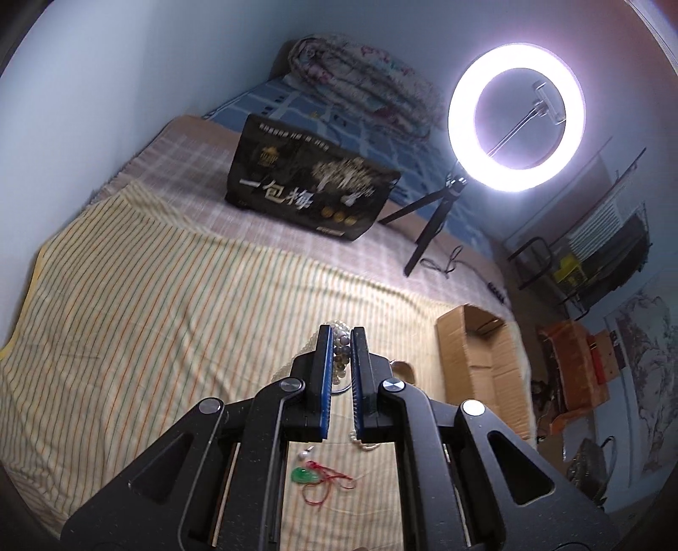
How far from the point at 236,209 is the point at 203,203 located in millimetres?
54

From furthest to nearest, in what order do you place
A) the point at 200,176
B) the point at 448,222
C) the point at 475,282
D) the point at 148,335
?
the point at 448,222, the point at 475,282, the point at 200,176, the point at 148,335

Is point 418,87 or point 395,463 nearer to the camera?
point 395,463

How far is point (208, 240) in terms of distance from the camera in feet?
1.010

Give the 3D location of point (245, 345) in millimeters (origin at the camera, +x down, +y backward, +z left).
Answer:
(86, -263, 102)

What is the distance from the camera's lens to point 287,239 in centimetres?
38.5

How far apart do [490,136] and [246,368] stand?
45.7cm

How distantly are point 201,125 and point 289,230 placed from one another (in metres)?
0.317

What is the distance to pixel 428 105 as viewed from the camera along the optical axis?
35.72 inches

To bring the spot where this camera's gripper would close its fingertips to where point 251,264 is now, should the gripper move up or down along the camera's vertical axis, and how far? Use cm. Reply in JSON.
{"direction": "up", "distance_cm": 3.9}

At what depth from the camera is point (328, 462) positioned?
0.226m

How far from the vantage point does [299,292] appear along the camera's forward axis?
13.35 inches

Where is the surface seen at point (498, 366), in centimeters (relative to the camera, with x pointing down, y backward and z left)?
(19.9, -42.5, -31.8)

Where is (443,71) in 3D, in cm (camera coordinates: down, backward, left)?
(-108.8, -106.6, -57.9)

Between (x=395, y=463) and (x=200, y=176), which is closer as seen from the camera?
(x=395, y=463)

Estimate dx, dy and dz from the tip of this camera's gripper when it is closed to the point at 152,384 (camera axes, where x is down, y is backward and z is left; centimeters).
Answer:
(7.9, -5.5, 18.1)

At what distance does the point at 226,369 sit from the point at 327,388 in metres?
0.204

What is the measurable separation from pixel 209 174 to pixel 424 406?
0.440m

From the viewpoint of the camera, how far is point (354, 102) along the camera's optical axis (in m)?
0.942

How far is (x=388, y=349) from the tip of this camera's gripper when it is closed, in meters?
0.250

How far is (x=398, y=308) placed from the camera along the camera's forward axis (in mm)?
410

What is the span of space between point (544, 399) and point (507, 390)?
1141 mm

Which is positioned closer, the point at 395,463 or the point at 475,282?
the point at 395,463

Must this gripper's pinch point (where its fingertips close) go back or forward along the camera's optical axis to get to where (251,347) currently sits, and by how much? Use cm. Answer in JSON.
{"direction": "forward", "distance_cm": 13.5}

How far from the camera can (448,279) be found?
0.547 m

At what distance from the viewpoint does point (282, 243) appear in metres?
0.375

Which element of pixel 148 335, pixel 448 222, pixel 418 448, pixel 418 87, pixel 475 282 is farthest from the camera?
pixel 418 87
